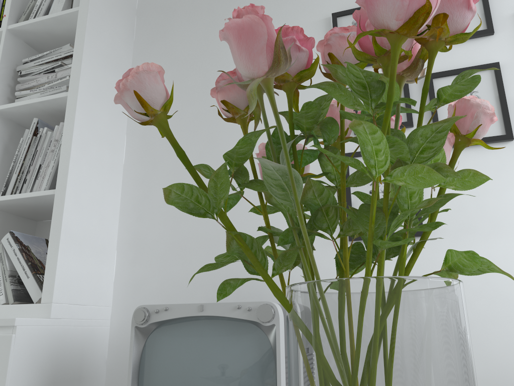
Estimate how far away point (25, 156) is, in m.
1.708
